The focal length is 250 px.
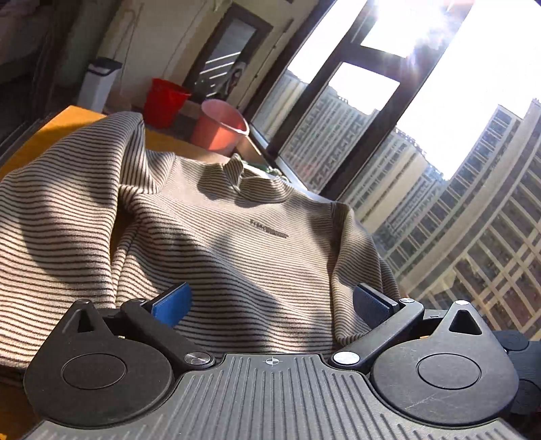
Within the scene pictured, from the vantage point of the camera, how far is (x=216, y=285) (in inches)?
6.63

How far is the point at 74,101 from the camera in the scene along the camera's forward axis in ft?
3.878

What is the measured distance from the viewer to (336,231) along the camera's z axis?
36.5 cm

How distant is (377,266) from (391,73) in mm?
1273

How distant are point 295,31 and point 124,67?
4.890ft

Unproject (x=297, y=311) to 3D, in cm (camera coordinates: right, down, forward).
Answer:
(2.3, 7.6, 21.1)

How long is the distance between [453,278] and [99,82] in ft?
6.803

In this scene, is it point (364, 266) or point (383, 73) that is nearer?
point (364, 266)

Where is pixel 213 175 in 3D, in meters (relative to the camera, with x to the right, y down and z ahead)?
(-0.070, -0.059, 0.298)

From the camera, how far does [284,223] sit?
32.3 centimetres

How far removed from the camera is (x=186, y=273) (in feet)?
0.553

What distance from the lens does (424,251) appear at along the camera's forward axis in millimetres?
910

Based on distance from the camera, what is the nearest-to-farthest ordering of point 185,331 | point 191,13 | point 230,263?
point 185,331, point 230,263, point 191,13

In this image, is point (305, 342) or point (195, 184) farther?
point (195, 184)

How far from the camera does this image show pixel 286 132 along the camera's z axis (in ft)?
5.662

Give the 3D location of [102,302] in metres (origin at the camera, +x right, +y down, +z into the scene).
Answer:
(-0.096, 0.045, 0.115)

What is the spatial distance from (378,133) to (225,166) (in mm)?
1051

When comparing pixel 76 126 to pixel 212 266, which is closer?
pixel 212 266

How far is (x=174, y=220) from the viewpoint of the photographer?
0.612ft

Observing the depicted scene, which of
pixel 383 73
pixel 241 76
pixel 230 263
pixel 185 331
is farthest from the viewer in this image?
pixel 241 76

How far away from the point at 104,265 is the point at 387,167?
3.989 feet

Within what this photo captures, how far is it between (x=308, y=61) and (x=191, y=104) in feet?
3.511

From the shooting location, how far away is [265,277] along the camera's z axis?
0.746 feet
